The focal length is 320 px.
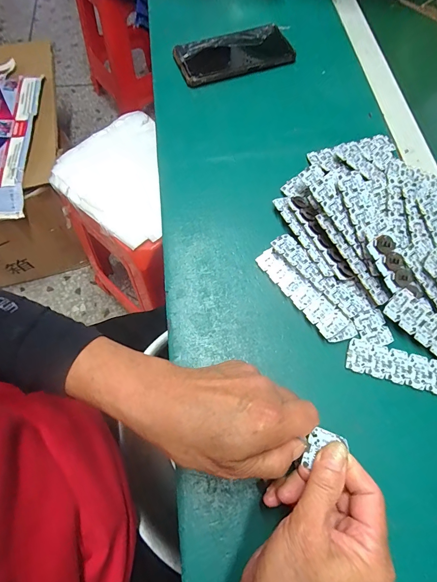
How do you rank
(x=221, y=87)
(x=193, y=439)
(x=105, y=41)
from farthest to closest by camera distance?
(x=105, y=41), (x=221, y=87), (x=193, y=439)

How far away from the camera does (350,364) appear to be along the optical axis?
0.970 feet

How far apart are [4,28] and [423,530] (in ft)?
8.823

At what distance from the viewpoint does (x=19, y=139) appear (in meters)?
0.876

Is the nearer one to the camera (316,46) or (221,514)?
(221,514)

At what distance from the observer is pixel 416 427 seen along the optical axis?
278mm

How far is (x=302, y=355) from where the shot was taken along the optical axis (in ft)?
0.987

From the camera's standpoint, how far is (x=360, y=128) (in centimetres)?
41.6

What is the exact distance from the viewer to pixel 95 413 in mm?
346

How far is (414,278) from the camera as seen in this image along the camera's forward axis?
0.304m

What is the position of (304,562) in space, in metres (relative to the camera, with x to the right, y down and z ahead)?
(0.048, 0.150, 0.179)

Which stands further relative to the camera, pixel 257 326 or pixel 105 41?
pixel 105 41

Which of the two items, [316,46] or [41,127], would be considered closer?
[316,46]

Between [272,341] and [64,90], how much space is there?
1.791m

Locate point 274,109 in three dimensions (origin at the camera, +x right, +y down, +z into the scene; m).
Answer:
(0.076, -0.243, 0.428)

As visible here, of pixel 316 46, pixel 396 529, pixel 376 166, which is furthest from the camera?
pixel 316 46

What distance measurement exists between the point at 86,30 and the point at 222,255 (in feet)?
5.168

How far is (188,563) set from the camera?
9.64 inches

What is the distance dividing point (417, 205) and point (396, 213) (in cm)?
2.0

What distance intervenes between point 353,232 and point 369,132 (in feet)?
0.597

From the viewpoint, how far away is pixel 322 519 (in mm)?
189

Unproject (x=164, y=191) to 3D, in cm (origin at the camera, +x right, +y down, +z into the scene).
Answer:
(-6.3, -11.7, 37.8)

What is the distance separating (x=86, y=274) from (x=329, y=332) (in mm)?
1060
